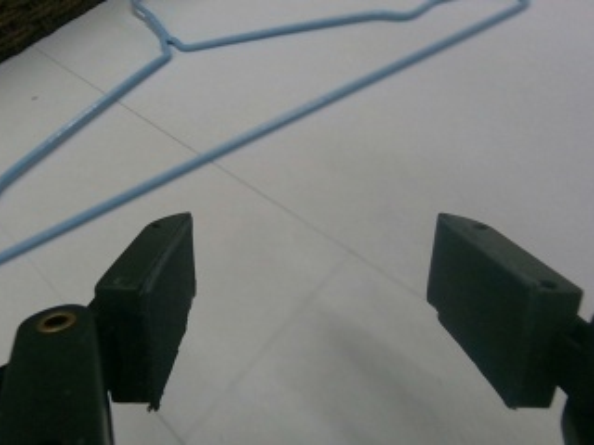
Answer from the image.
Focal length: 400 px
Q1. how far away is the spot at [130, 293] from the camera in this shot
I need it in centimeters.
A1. approx. 6.6 cm

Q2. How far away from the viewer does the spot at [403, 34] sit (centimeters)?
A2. approx. 24.6 cm

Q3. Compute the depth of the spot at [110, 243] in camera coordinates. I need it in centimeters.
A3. approx. 17.9 cm

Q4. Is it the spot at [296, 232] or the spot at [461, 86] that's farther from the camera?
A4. the spot at [461, 86]

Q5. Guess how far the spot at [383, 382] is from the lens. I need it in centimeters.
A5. approx. 13.6 cm

